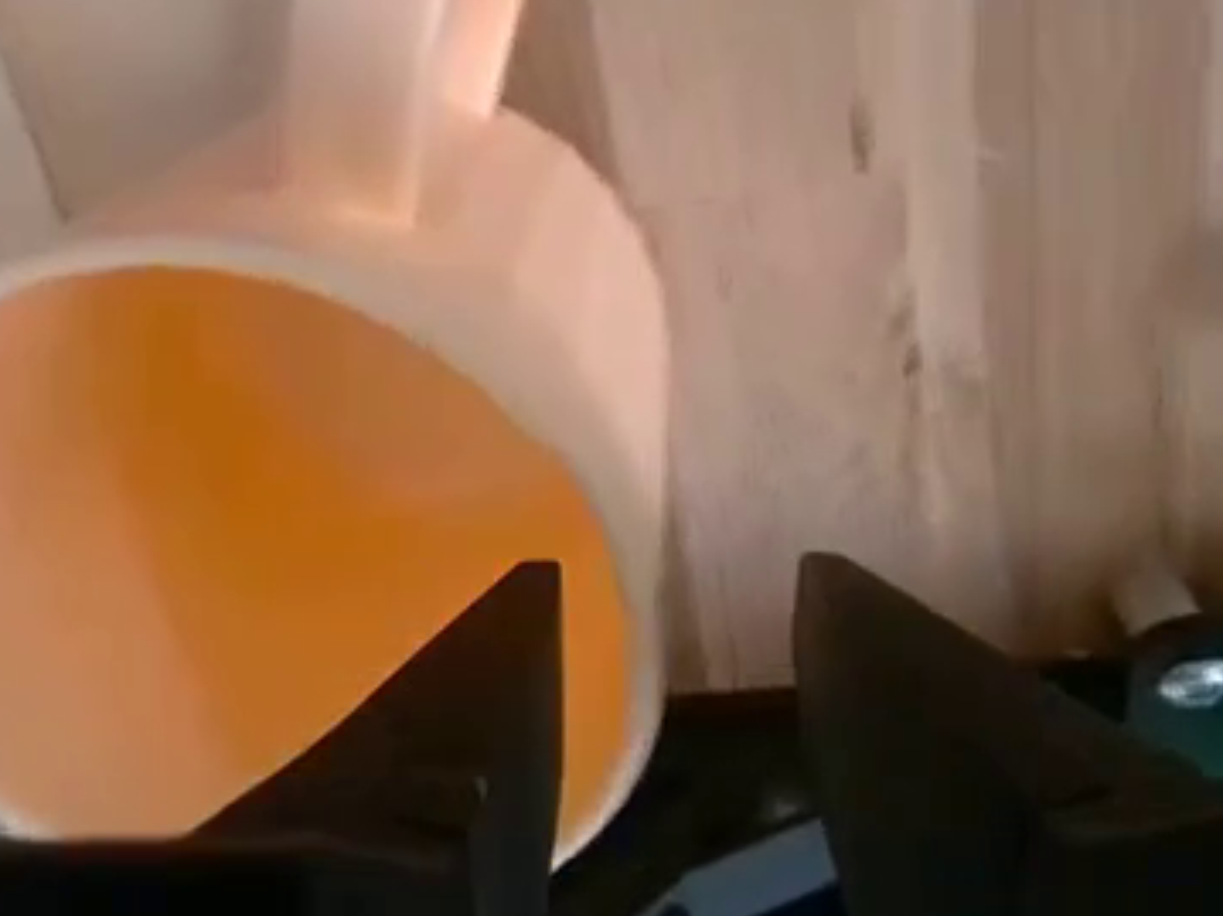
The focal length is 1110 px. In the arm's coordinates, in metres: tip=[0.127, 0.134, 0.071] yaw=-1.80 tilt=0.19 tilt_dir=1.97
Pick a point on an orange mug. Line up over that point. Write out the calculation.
Orange mug: pixel (233, 430)
Going straight down, the gripper lands at: (714, 290)
Error right in the image ≈ -0.076 m
Error up in the image ≈ -0.019 m
Image right, in the arm's axes = (cos(yaw), sin(yaw)) = (cos(-1.80), sin(-1.80)) = (-0.227, -0.974)
Image up, in the arm's axes = (-sin(yaw), cos(yaw)) = (0.974, -0.227)
Move = error right × image right + error up × image up = -0.076 × (-0.227, -0.974) + (-0.019) × (0.974, -0.227) = (-0.001, 0.078) m
New position = tip + move = (0.127, 0.134) + (-0.001, 0.078) = (0.126, 0.212) m
Length of the move = √((-0.001)² + 0.078²) = 0.078 m
Lined up before moving (within 0.02 m)? 0.078 ≥ 0.02, so no
